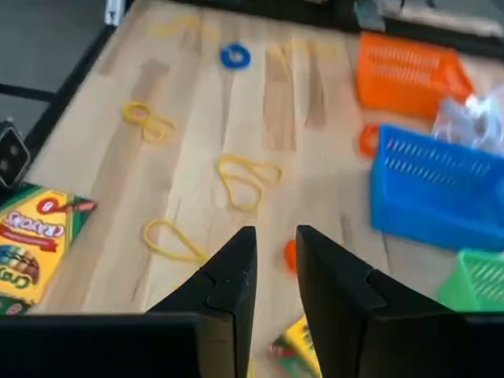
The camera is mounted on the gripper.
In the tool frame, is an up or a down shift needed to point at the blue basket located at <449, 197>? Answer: Down
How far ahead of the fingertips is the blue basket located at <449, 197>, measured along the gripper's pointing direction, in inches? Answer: 11 inches
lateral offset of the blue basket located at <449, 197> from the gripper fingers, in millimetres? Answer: 221 millimetres right
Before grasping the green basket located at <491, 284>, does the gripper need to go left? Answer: No
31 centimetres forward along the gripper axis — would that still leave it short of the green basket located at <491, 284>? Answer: No
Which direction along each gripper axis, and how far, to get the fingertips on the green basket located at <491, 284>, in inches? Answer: 8 inches right, 5 inches down, 6 inches forward
